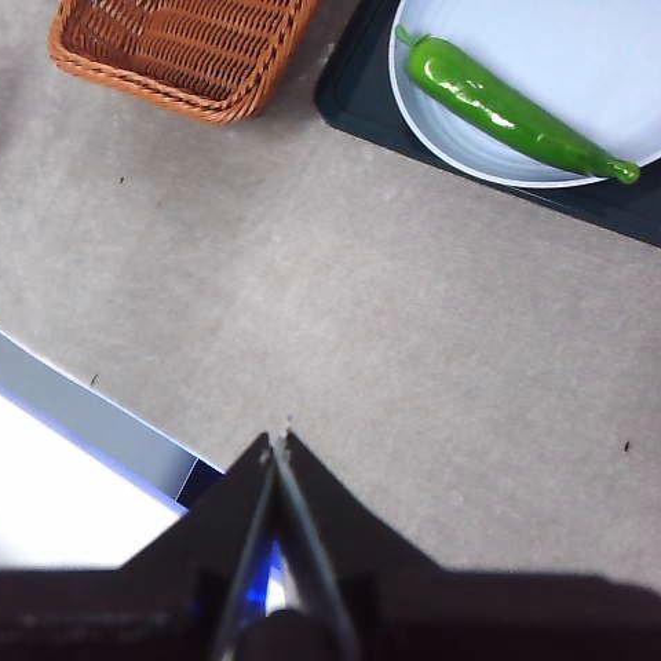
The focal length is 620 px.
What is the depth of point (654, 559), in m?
0.318
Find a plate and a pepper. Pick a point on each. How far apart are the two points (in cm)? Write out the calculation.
Plate: at (636, 69), depth ~ 36.2 cm
Pepper: at (507, 110), depth ~ 36.4 cm
Gap in the image plane ~ 7.9 cm
Depth gap = 36.4 - 36.2 = 0.2 cm
Total distance = sqrt(gap in the image plane**2 + depth gap**2) = sqrt(7.9**2 + 0.2**2) = 7.9 cm
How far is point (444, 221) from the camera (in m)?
0.392
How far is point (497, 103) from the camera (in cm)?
36.6
